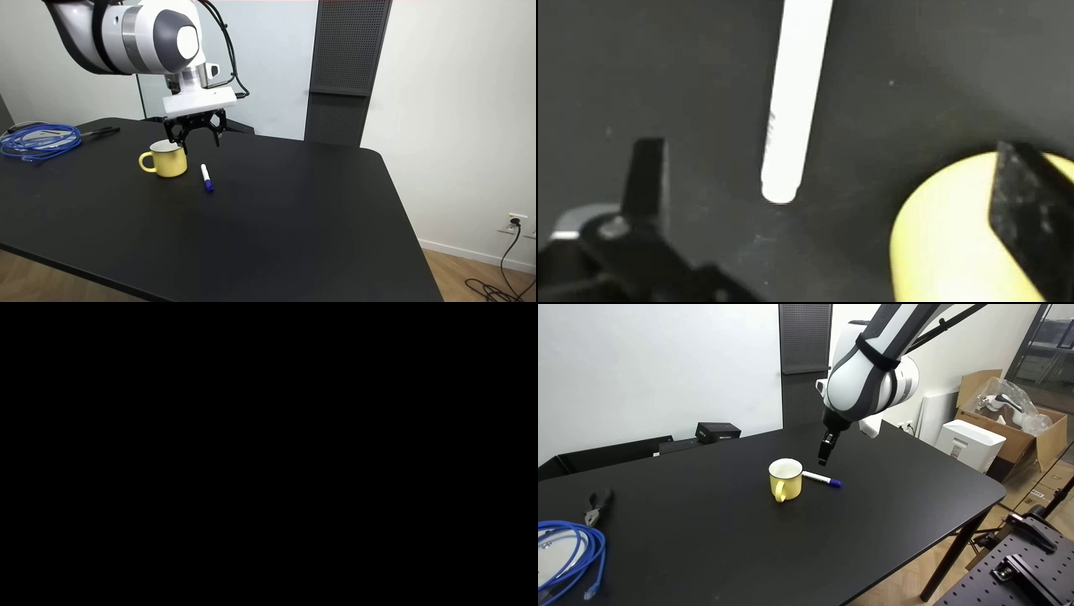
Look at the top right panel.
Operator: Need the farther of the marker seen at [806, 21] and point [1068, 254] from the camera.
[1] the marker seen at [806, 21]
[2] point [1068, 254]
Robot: [1]
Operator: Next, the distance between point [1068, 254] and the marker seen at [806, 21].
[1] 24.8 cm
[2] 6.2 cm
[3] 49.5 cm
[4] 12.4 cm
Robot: [4]
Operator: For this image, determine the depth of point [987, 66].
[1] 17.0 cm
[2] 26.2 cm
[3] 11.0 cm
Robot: [2]
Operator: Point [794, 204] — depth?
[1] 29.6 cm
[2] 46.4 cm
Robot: [1]
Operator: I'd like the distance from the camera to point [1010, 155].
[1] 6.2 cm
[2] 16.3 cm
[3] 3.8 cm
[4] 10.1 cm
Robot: [2]
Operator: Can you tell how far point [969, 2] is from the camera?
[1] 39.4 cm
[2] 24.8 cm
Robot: [2]
